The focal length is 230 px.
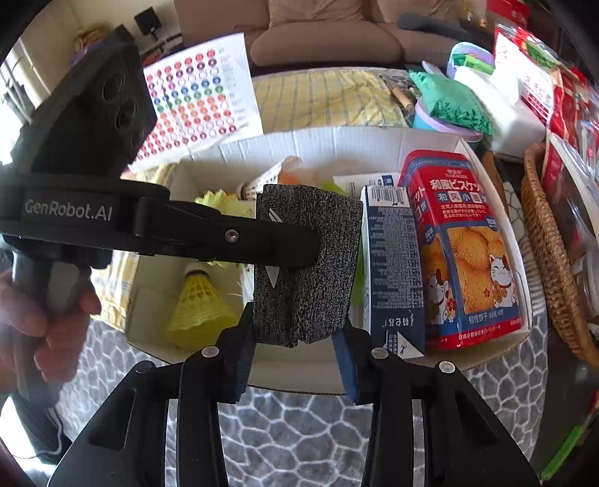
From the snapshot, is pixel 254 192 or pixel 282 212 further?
pixel 254 192

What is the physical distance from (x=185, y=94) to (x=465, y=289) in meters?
0.355

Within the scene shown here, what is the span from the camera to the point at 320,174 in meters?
0.238

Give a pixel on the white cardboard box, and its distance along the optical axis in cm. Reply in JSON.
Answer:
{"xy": [337, 144], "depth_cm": 21.0}

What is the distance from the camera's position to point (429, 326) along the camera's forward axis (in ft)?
0.454

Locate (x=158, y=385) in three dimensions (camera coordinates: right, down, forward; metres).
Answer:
(-0.049, 0.049, 0.061)

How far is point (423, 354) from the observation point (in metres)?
0.117

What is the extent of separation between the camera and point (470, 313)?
0.346 feet

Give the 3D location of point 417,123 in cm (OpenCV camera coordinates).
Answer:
(17.8, -17.9, 26.1)

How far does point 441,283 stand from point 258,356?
156 millimetres

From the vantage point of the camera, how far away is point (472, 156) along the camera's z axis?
6.15 inches

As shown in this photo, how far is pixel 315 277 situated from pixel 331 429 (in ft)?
0.492

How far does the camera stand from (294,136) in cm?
20.8

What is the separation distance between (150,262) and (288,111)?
0.315 meters

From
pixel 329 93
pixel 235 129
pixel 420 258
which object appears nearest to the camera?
pixel 420 258

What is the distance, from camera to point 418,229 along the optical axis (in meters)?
0.163

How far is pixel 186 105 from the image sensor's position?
0.242 meters

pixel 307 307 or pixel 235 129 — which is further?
pixel 235 129
